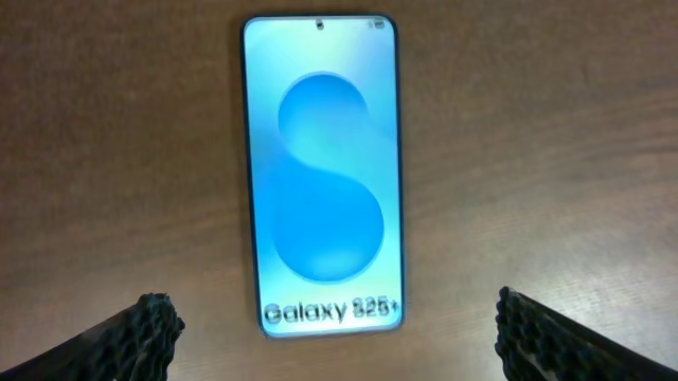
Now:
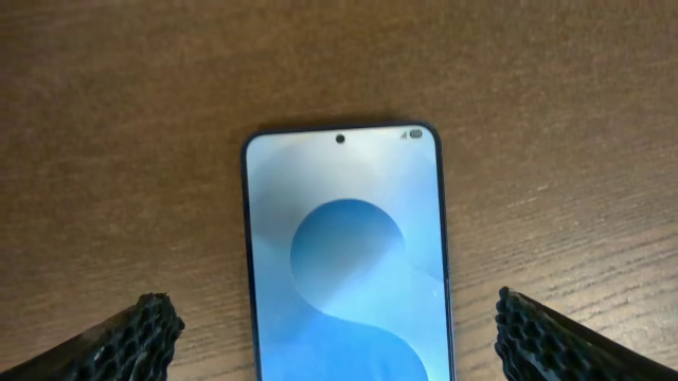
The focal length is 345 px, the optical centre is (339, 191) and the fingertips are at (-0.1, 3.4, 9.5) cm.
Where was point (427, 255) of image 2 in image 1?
[384, 120]
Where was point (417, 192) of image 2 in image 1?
[379, 71]
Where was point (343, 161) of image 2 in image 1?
[322, 43]
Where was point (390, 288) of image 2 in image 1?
[355, 145]
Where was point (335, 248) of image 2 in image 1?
[313, 111]
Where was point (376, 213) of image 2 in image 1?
[346, 85]
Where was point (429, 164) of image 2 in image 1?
[388, 49]
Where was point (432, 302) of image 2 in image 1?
[387, 156]
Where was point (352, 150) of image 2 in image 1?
[329, 35]
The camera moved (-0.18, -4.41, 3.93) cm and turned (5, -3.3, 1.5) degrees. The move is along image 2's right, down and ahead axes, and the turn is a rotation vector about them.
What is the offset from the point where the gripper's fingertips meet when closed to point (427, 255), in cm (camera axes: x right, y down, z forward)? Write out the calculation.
In image 1: (384, 120)
Lens distortion: small
Without the rotation = (384, 120) rotated by (-5, 3.3, -1.5) degrees = (402, 149)
Disparity in y = 149 - 255 = -106 px
Pixels from centre = 149 - 191 = -42 px
Depth = (focal length × move down - pixels from centre × move ahead) / disparity = (345 × (-4.41) - (-42) × 3.93) / (-106) = (-1521.45 - (-165.06)) / (-106) = -1356.39 / (-106) = 12.8 cm
Right of the camera = (x - centre x) × depth / focal length = (427 - 339) × 12.8 / 345 = 3.3 cm
Down from the camera = (y - centre y) × depth / focal length = (255 - 191) × 12.8 / 345 = 2.4 cm
Offset = (right, down, depth) - fingertips = (3.3, 2.4, 12.8) - (-0.1, 3.4, 9.5) = (3.4, -1.0, 3.3) cm
Between the fingers? no
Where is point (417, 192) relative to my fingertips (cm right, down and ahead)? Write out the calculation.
In image 1: (379, 71)
Lens distortion: small
Without the rotation = (379, 71) rotated by (-5, 3.3, -1.5) degrees = (395, 102)
Disparity in y = 102 - 192 = -90 px
Pixels from centre = 102 - 191 = -89 px
Depth = (focal length × move down - pixels from centre × move ahead) / disparity = (345 × (-4.41) - (-89) × 3.93) / (-90) = (-1521.45 - (-349.77)) / (-90) = -1171.68 / (-90) = 13.0 cm
Right of the camera = (x - centre x) × depth / focal length = (417 - 339) × 13.0 / 345 = 2.9 cm
Down from the camera = (y - centre y) × depth / focal length = (192 - 191) × 13.0 / 345 = 0.0 cm
Offset = (right, down, depth) - fingertips = (2.9, 0.0, 13.0) - (-0.1, 3.4, 9.5) = (3.0, -3.4, 3.5) cm
Between the fingers? no
